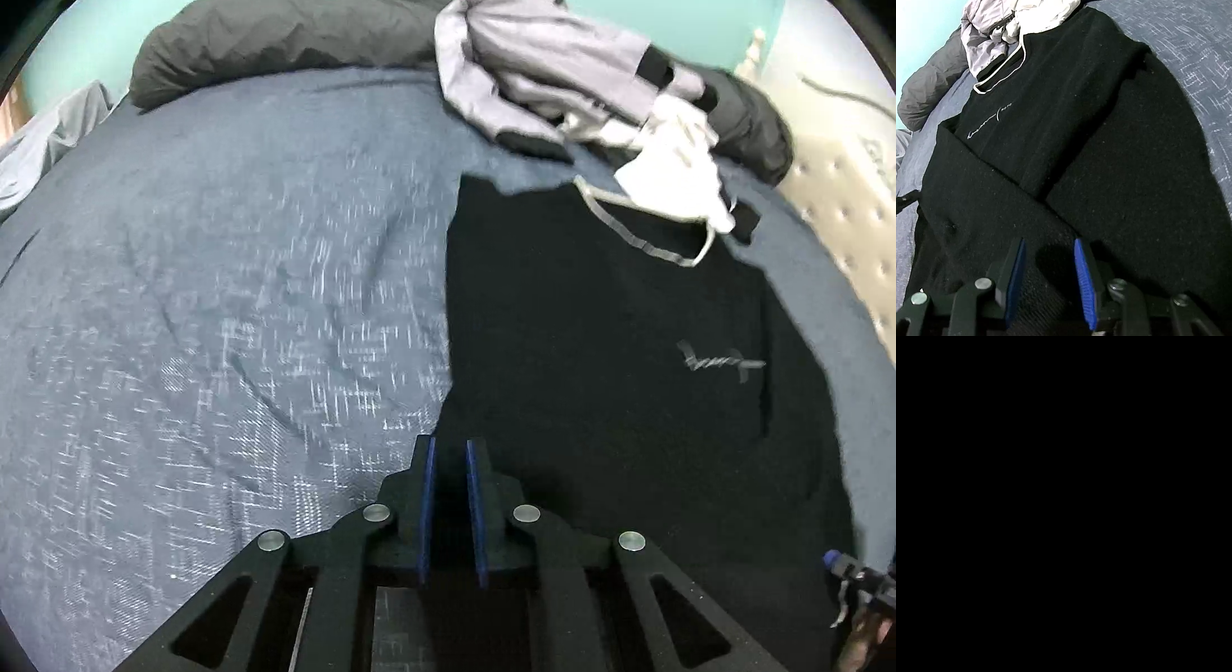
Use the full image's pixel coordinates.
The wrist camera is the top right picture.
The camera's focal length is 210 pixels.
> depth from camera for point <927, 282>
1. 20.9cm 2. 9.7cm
1
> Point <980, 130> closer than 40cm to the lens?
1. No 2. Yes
2
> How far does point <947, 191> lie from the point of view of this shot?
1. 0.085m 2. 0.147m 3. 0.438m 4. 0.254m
4
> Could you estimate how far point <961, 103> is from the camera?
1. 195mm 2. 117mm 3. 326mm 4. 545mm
4
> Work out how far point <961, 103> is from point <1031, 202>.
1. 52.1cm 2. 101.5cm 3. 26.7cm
1
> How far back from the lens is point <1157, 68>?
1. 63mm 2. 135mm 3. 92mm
2
